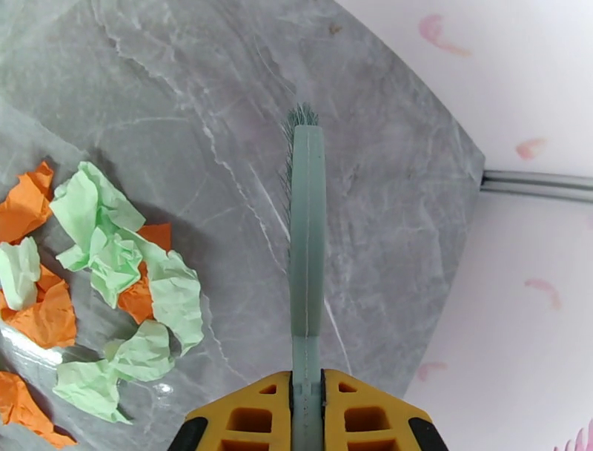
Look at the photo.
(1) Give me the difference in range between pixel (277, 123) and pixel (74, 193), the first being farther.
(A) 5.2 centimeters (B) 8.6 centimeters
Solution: B
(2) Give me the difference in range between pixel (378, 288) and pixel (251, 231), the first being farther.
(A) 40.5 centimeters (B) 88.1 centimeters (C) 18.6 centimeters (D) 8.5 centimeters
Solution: D
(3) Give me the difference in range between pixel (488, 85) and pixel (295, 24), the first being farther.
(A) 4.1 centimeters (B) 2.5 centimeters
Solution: A
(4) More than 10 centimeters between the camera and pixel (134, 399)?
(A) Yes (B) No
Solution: A
